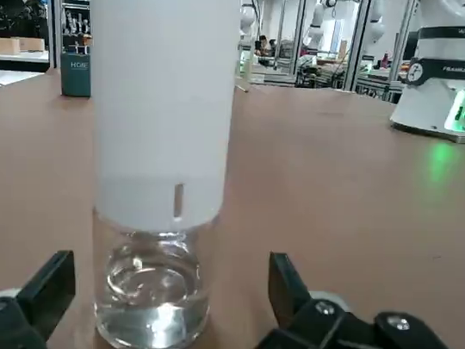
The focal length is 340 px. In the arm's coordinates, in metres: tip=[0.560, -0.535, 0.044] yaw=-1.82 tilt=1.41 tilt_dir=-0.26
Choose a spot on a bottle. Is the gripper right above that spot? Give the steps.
Bottle: pixel (152, 289)
Where the gripper would land: (169, 339)
Offset right in the picture: about -0.009 m
Offset up in the picture: about -0.009 m, ignoring height (the point only appears above the landing spot because of the viewpoint)
Picture right, in the arm's axes = (cos(yaw), sin(yaw)) = (cos(-1.82), sin(-1.82)) = (-0.247, -0.969)
Picture up, in the arm's axes = (-sin(yaw), cos(yaw)) = (0.969, -0.247)
Move = offset right * picture right + offset up * picture up = -0.009 * (-0.247, -0.969) + (-0.009) * (0.969, -0.247) = (-0.006, 0.011) m
Target = tip + move = (0.560, -0.535) + (-0.006, 0.011) = (0.554, -0.524) m
Length of the move = sqrt((-0.006)^2 + 0.011^2) = 0.013 m
Lined up (within 0.02 m)? 0.013 < 0.02, so yes
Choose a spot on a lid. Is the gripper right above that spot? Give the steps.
Lid: pixel (165, 82)
Where the gripper would land: (169, 339)
Offset right in the picture: about -0.006 m
Offset up in the picture: about -0.012 m, ignoring height (the point only appears above the landing spot because of the viewpoint)
Picture right, in the arm's axes = (cos(yaw), sin(yaw)) = (cos(-1.82), sin(-1.82)) = (-0.247, -0.969)
Picture up, in the arm's axes = (-sin(yaw), cos(yaw)) = (0.969, -0.247)
Move = offset right * picture right + offset up * picture up = -0.006 * (-0.247, -0.969) + (-0.012) * (0.969, -0.247) = (-0.010, 0.009) m
Target = tip + move = (0.560, -0.535) + (-0.010, 0.009) = (0.550, -0.526) m
Length of the move = sqrt((-0.010)^2 + 0.009^2) = 0.013 m
Lined up (within 0.02 m)? 0.013 < 0.02, so yes
